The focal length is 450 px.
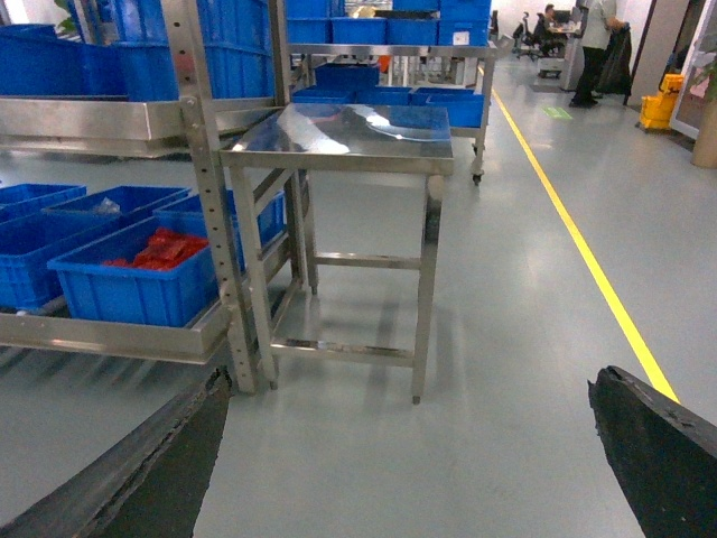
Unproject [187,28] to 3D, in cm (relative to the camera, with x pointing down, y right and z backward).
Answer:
(-48.9, -34.8, -87.3)

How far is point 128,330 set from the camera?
3.745ft

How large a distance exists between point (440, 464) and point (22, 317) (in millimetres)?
1169

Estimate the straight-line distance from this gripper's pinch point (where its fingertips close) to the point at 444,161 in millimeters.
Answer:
939

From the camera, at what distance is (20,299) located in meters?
1.228

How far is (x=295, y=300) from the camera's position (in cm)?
188.7

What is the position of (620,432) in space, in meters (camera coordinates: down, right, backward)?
(0.031, 0.051, -0.090)

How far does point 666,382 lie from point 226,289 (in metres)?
1.426

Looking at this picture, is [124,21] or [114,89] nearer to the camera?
[124,21]

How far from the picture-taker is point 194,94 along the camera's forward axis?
0.935 metres

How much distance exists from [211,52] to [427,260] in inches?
32.34

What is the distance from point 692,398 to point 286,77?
1682mm

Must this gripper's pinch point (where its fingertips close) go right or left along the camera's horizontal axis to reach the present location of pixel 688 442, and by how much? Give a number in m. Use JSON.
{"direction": "right", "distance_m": 0.046}

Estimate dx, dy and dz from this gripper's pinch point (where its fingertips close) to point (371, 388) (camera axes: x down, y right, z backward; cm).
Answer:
(33.4, 0.9, -135.1)

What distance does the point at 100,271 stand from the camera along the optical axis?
43.07 inches

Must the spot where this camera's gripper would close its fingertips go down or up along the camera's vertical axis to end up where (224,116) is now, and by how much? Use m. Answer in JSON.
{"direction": "up", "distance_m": 0.420}

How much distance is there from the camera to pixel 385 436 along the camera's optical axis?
1.285 metres

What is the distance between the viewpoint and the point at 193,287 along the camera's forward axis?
1178 mm

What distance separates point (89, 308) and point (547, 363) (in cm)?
142.5

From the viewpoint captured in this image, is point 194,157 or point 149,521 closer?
point 149,521

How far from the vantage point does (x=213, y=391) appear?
0.088m

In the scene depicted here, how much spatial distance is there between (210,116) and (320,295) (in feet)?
3.454

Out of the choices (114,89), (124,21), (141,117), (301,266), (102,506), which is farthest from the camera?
(301,266)

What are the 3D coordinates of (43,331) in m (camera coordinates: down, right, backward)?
(0.140, -0.852, -1.180)

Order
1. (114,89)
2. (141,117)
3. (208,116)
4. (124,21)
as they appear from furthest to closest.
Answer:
(114,89)
(124,21)
(208,116)
(141,117)

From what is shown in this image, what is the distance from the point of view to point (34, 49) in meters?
1.166

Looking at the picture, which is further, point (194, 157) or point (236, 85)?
point (236, 85)
